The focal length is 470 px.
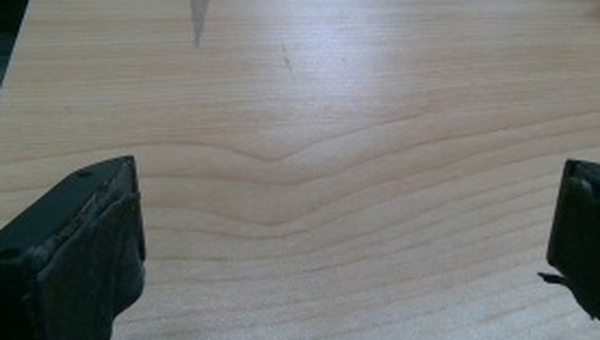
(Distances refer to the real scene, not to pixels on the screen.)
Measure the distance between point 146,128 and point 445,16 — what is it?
0.14 metres

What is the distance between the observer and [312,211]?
14.2 cm

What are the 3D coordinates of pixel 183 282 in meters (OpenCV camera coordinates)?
(-0.031, 0.030, 0.124)

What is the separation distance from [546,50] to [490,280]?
125mm

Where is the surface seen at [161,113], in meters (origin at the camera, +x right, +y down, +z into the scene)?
(-0.049, -0.020, 0.165)

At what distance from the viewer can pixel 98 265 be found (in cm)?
7.6

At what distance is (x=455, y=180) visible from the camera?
0.504 ft

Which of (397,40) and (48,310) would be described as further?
(397,40)

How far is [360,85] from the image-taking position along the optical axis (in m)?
0.18

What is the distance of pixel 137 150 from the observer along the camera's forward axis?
0.504ft

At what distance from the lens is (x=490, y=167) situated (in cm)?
15.9

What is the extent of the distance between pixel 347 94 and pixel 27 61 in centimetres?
12.3

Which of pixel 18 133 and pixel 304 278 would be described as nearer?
pixel 304 278

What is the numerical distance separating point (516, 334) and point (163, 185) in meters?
0.11

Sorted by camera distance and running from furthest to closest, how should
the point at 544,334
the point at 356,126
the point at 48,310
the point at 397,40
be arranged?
1. the point at 397,40
2. the point at 356,126
3. the point at 544,334
4. the point at 48,310

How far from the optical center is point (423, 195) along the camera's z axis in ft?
0.49

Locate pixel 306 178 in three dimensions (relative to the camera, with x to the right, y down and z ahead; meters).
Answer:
(0.002, 0.003, 0.150)

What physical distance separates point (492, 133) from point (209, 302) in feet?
0.38

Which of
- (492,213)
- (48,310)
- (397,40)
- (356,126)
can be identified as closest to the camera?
(48,310)

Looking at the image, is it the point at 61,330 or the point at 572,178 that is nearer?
the point at 61,330

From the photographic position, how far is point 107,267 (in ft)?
0.26

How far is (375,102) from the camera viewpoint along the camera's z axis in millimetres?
176

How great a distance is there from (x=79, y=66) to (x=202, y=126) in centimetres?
5.9
